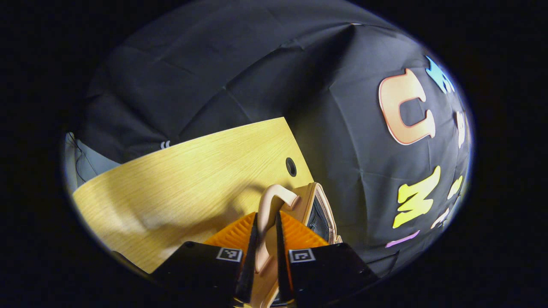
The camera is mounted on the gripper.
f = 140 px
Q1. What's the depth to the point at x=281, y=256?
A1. Roughly 0.062 metres from the viewpoint.

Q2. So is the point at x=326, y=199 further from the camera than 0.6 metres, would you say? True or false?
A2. False.

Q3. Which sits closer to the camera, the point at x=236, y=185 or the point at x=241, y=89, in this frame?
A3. The nearer one is the point at x=236, y=185.

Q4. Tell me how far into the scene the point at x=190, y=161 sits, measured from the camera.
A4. Around 0.108 metres.

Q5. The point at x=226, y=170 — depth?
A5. About 0.144 metres from the camera.

